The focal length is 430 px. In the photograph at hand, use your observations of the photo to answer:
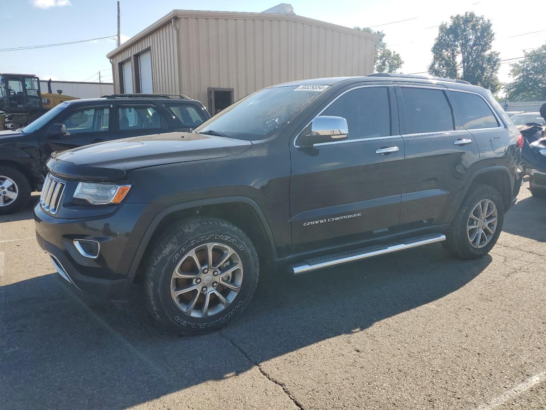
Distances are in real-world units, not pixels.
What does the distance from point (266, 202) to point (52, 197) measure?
5.08 feet

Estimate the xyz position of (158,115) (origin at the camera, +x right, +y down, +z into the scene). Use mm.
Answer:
(-1922, -1500, 7195)

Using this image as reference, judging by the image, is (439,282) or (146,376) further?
(439,282)

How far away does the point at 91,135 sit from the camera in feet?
22.9

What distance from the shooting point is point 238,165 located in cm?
313

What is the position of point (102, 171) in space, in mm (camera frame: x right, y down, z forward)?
(-1116, -222, 2801)

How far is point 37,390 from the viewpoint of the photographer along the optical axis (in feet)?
8.14

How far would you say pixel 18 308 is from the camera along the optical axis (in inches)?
138

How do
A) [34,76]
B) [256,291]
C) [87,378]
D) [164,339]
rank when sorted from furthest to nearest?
[34,76] > [256,291] > [164,339] > [87,378]

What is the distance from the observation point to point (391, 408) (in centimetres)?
237

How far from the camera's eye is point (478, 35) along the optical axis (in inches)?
1882

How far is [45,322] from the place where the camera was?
329 cm

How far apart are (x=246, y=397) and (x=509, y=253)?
4.00 metres

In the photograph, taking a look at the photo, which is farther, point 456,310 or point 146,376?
point 456,310

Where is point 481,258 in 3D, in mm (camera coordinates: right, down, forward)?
(2377, 604, 4879)

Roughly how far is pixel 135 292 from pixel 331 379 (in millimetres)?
2029

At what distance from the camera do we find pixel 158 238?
9.71 feet

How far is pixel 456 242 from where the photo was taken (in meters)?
4.59

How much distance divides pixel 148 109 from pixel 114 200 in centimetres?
482

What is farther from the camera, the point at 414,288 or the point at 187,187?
the point at 414,288

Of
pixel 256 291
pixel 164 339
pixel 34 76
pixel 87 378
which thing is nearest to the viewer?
pixel 87 378

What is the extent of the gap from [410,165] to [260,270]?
169 centimetres

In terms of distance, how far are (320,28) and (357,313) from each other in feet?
41.4
